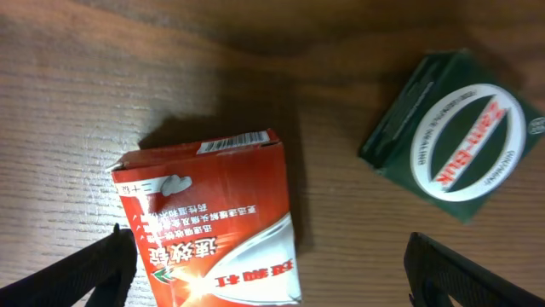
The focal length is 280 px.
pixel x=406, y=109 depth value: 12.9 centimetres
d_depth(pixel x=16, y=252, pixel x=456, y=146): 2.2 centimetres
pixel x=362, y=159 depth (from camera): 14.5 centimetres
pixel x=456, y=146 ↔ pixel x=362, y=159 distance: 4.2 centimetres
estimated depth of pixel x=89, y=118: 13.1 centimetres
